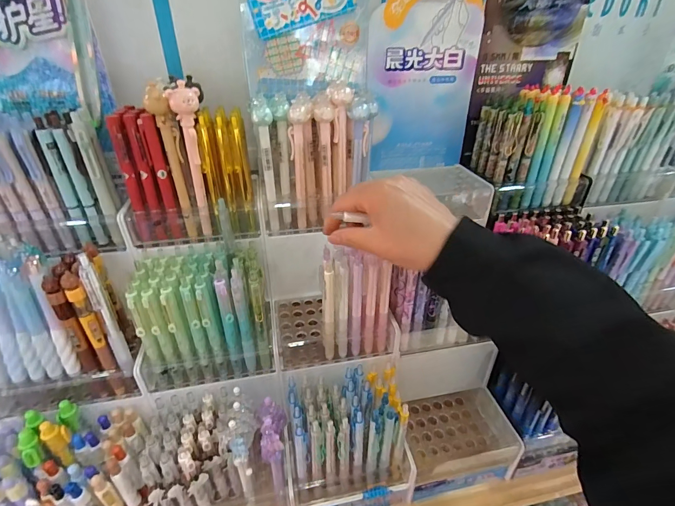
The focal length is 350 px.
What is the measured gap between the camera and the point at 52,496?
0.318m

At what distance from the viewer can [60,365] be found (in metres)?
0.346

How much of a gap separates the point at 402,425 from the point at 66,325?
0.343 m

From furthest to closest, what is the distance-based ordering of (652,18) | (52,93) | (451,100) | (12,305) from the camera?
(652,18)
(451,100)
(52,93)
(12,305)

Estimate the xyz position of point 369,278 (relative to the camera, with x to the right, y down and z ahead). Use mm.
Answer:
(34, 27, 373)

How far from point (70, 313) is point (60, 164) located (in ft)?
0.462

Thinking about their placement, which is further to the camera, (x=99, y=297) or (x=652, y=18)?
(x=652, y=18)

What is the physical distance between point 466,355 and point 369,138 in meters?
0.336

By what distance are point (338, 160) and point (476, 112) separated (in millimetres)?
208

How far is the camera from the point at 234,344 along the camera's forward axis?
0.381 m

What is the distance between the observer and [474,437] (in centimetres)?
43.1

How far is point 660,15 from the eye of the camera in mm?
517

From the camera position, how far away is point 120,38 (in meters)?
0.392

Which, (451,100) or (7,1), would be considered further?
(451,100)

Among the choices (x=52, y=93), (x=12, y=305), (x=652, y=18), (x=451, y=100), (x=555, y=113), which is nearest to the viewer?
(x=12, y=305)

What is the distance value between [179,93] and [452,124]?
1.093 ft

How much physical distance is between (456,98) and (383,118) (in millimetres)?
98

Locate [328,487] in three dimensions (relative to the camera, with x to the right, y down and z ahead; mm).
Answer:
(-10, 272, 407)

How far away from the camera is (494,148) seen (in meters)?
0.431

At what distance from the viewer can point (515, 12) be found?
0.409m

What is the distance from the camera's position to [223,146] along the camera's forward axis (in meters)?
0.353

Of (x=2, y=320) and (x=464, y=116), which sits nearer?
(x=2, y=320)

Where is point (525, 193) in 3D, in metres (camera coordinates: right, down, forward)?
(0.245, -0.077, 0.457)
